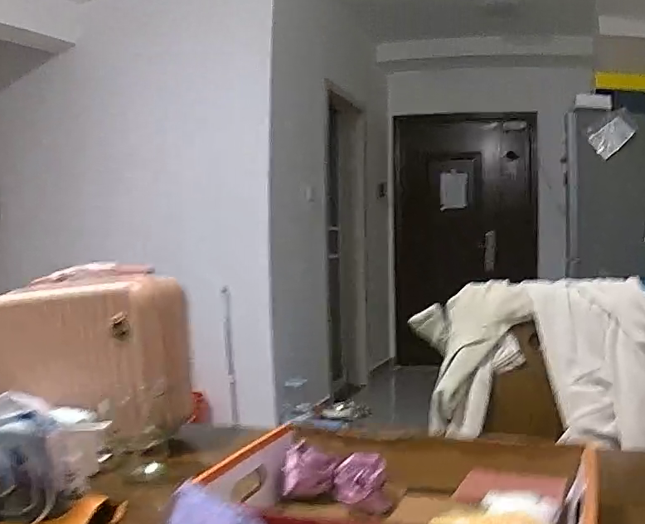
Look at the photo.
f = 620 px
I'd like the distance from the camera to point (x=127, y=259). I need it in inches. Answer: 132.4 in.
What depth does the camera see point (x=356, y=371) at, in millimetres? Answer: 4399 mm.
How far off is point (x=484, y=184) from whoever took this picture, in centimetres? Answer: 484.8 cm.
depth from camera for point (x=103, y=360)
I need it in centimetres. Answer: 78.0 cm.
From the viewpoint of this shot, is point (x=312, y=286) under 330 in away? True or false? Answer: True.
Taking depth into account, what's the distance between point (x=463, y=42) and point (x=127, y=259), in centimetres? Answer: 299.3 cm.
